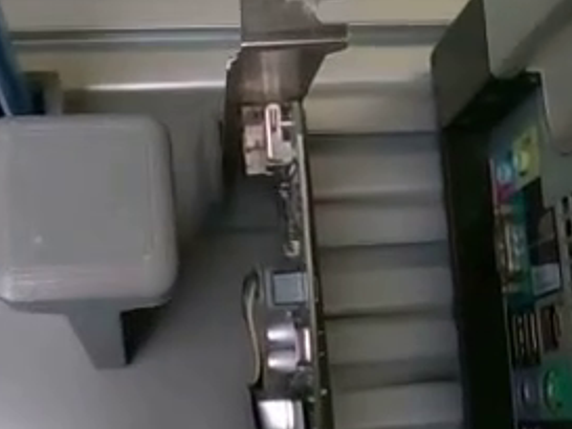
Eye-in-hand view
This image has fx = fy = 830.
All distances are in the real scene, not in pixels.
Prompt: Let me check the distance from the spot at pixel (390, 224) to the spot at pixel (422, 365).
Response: Around 0.048 m

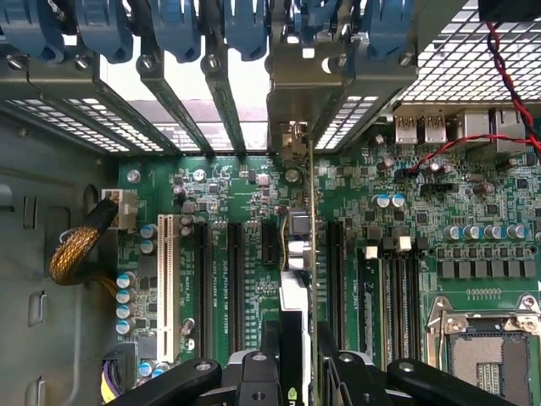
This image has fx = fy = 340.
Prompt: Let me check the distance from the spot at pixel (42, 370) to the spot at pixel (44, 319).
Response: Around 0.023 m

